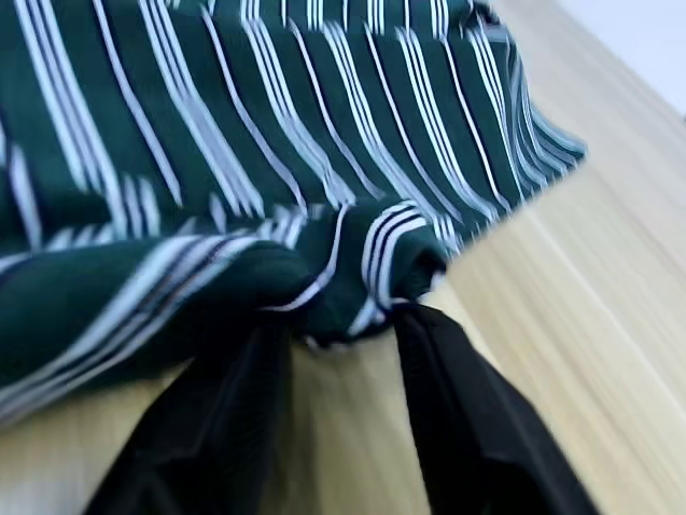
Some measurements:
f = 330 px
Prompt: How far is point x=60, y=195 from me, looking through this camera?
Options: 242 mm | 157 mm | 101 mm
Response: 101 mm

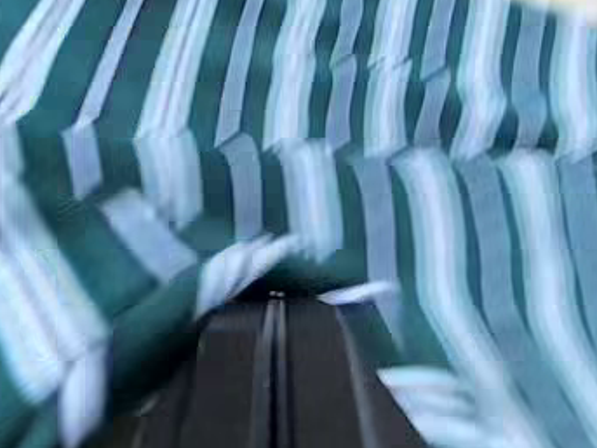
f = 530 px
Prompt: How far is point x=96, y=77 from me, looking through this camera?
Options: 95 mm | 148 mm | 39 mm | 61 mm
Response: 148 mm

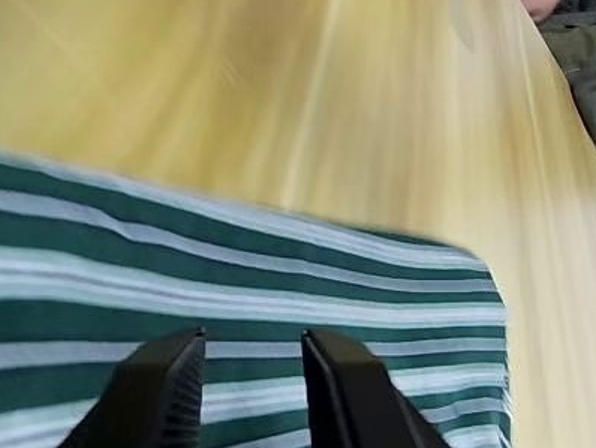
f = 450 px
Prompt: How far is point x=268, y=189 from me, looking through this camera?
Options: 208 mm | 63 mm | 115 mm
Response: 208 mm

